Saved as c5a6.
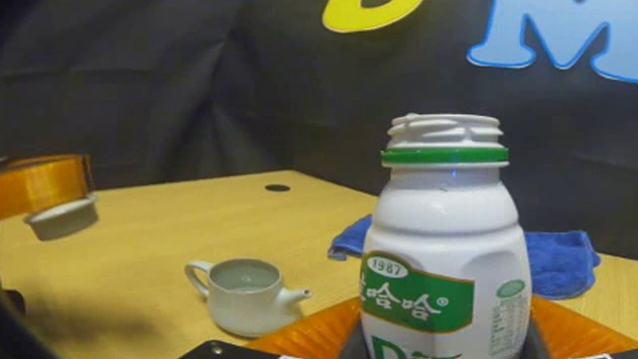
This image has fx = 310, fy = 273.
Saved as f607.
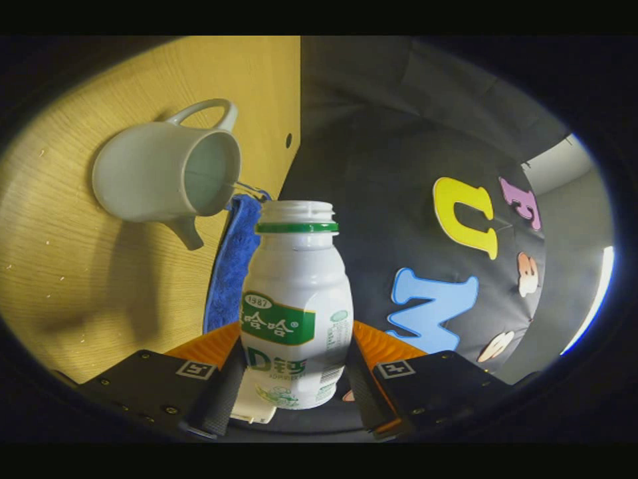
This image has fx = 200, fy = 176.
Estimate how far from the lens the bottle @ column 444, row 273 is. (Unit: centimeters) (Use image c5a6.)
7.4 cm
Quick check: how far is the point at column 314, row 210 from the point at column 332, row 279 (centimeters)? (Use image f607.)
3.7 cm
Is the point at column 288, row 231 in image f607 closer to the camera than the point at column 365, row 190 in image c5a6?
yes
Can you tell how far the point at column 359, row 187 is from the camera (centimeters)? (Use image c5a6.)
66.1 cm
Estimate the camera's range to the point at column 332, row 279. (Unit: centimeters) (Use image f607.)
9.3 cm
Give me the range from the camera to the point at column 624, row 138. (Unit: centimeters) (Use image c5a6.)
28.0 cm
